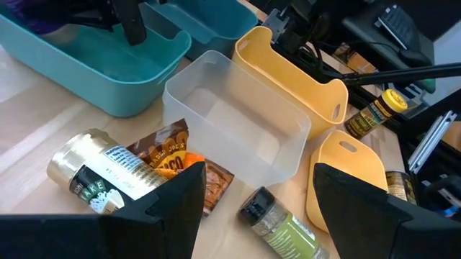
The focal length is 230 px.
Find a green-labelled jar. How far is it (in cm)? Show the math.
Position in the image: (276, 225)
Edges: (270, 246), (297, 218)
Apparent span = √((297 - 270)² + (246 - 218)²) = 39 px
Physical span ≈ 4.3 cm
Distance from the camera = focal length × physical span / apparent span = 230 × 4.3 / 39 = 25.4 cm
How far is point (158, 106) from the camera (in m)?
0.331
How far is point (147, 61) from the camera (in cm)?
35.9
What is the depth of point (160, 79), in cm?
27.7
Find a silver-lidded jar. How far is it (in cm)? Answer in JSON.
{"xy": [95, 168], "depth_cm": 19.5}
